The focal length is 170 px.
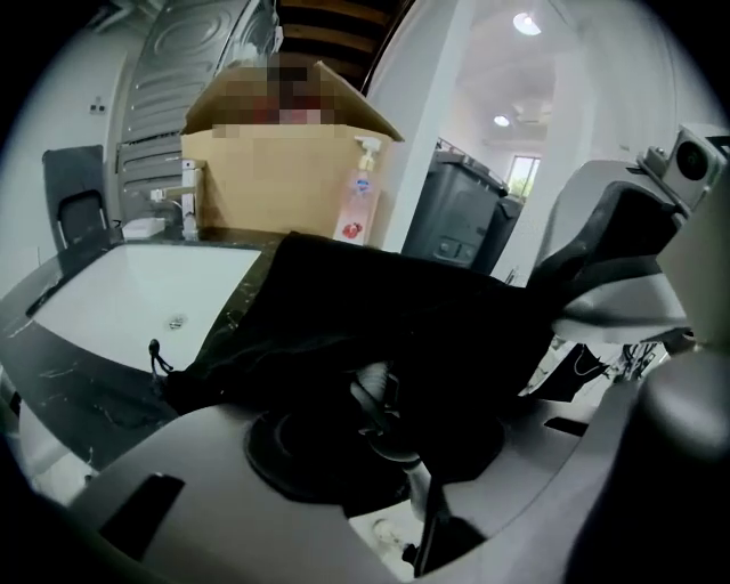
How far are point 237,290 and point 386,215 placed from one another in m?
0.68

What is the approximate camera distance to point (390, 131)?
0.31 metres

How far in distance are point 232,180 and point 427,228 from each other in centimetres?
85.4

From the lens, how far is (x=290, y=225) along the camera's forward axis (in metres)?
0.41

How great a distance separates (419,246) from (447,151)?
53.0cm

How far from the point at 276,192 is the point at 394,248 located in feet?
1.75

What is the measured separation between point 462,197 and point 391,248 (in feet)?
1.63

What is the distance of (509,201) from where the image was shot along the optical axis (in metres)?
0.97

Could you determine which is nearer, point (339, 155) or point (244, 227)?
point (339, 155)

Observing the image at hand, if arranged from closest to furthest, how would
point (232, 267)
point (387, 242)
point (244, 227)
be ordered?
point (232, 267)
point (244, 227)
point (387, 242)

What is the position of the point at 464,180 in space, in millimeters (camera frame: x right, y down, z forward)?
(490, -570, 741)

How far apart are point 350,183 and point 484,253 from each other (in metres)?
1.14

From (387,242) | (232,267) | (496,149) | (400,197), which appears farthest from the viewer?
(496,149)

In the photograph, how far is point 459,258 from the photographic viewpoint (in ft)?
3.23

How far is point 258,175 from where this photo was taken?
30.6 cm

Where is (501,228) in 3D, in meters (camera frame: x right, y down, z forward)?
(0.964, -0.457, 1.053)

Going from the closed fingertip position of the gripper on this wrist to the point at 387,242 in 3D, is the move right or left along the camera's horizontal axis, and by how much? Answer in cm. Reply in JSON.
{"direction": "right", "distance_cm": 6.7}

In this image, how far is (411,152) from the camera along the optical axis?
0.55 meters

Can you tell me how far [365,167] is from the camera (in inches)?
12.61

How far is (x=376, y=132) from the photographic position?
295 mm

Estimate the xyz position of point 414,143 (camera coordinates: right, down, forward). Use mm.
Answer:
(169, -561, 527)

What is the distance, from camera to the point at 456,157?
26.28 inches

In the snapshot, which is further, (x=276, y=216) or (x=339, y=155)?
(x=276, y=216)

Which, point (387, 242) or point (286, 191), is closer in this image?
point (286, 191)

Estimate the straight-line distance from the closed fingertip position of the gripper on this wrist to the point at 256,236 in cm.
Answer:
41.9

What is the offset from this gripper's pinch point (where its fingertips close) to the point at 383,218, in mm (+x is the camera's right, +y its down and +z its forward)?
(54, -379, 633)
